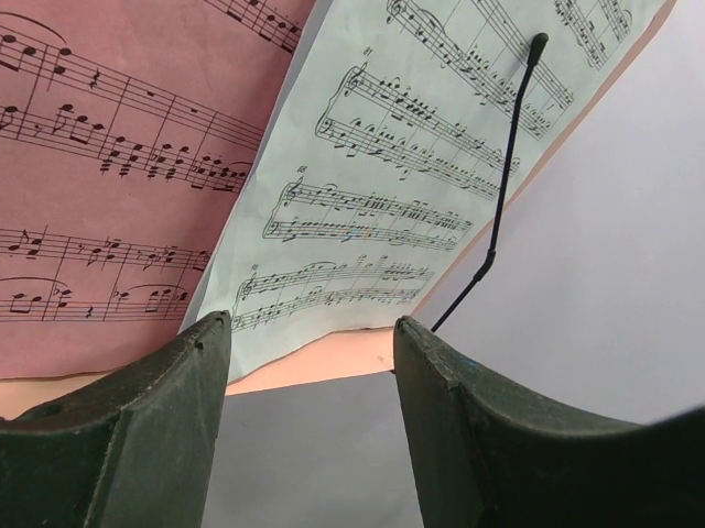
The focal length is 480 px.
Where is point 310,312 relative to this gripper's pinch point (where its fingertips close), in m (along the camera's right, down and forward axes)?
(-0.008, 0.005, 0.090)

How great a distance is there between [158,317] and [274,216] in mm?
55

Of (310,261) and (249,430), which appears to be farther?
(249,430)

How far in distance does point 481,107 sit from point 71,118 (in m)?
0.17

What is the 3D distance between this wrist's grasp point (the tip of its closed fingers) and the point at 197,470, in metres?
0.06

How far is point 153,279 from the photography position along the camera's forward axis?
155mm

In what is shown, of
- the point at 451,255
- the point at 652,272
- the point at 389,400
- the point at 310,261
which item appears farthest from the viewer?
the point at 389,400

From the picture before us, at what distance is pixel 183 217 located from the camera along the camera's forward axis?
0.489 ft

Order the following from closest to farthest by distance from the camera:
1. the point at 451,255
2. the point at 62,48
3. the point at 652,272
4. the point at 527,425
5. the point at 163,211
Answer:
1. the point at 527,425
2. the point at 62,48
3. the point at 163,211
4. the point at 451,255
5. the point at 652,272

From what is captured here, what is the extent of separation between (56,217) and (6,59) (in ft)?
0.14

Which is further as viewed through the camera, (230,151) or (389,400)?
(389,400)

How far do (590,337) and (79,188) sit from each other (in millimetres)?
461

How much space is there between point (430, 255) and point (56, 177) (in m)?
0.22

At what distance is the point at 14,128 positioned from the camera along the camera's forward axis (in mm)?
101

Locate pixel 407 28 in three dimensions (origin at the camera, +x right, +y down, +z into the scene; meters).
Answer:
(0.017, -0.076, 0.155)

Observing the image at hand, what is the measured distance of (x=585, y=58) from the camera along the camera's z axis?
246mm

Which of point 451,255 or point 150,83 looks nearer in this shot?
point 150,83

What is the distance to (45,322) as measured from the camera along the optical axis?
0.441ft

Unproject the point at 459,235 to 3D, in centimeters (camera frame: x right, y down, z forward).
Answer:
(6.6, -1.7, 30.2)

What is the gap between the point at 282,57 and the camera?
0.14 metres

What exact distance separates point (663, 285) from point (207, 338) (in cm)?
44.6

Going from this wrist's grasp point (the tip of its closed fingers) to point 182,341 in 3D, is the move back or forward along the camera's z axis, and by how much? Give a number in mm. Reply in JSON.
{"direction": "back", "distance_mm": 33}

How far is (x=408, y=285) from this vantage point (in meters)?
0.31

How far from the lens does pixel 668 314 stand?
1.436ft

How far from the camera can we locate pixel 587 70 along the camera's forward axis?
0.25 metres

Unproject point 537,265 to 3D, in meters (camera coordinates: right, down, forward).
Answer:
(0.180, 0.002, 0.481)

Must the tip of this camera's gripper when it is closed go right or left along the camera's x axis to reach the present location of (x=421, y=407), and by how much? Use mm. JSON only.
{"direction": "right", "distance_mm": 29}
